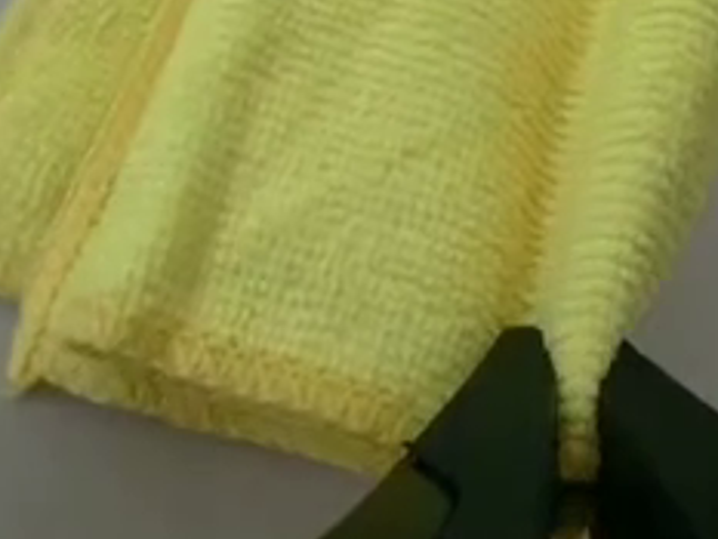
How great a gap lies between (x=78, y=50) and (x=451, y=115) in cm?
4.7

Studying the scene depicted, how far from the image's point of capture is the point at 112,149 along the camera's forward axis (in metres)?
0.125

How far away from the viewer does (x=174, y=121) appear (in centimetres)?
11.8

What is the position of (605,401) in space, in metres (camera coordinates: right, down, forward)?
(0.022, 0.012, 0.086)

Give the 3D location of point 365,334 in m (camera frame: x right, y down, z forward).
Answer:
(0.001, 0.007, 0.112)

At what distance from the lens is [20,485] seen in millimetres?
123

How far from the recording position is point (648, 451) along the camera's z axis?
7.5 centimetres

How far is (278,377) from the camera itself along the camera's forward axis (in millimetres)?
113

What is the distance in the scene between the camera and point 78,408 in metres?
0.125

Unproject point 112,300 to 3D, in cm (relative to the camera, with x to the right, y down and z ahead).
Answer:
(-2.6, 0.3, 11.2)

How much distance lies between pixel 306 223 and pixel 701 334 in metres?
0.063

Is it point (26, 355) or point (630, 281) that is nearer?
point (630, 281)

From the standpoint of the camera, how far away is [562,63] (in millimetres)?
123

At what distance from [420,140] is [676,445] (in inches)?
2.08

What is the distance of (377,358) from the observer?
0.112 metres

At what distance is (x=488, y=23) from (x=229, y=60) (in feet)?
0.105

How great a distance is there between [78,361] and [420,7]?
5.8 centimetres

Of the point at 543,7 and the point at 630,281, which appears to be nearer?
the point at 630,281

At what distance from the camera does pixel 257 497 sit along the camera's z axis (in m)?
0.127

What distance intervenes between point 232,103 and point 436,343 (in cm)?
3.7
